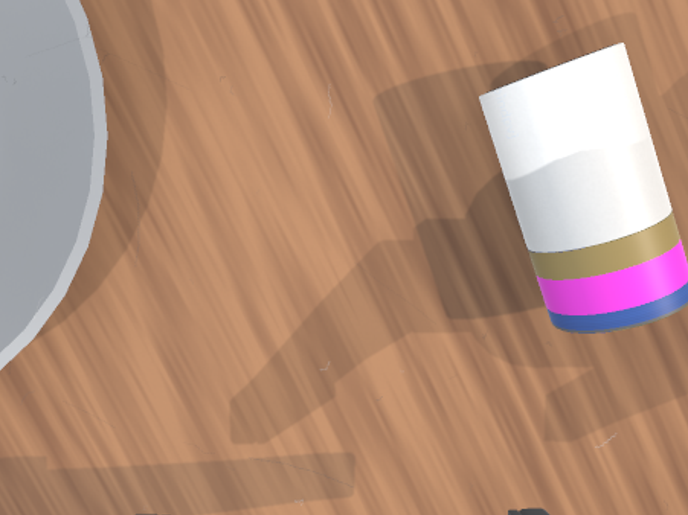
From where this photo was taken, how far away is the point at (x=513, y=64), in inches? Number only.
6.8
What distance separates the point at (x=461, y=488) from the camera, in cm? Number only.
18.7
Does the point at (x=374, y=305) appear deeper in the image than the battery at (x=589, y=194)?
Yes.
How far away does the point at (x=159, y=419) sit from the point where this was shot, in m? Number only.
0.177
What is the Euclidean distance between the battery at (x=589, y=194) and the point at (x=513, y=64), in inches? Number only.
1.8
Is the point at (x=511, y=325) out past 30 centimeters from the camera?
No.
